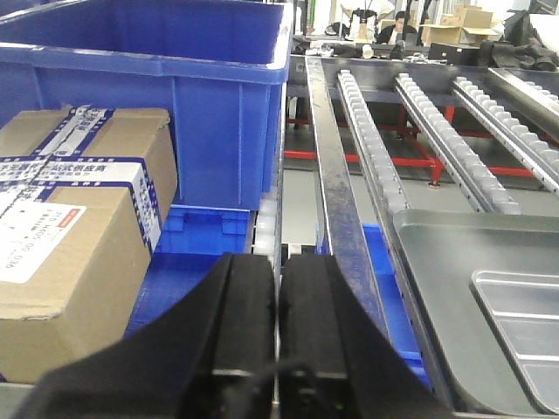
The camera depth at the deep ribbed blue box at <175, 97> is 41.5 cm.
The direct distance between the deep ribbed blue box at <175, 97> and the taped cardboard box at <70, 235> works out to 18.1 cm.
The camera is separated from the taped cardboard box at <70, 235> by 28.4 cm.
Checking the point at <469, 216> against the point at <134, 187>, the one with less depth is the point at <134, 187>.
The point at <467, 312> is farther from the camera than the point at <265, 261> by 26.1 cm.
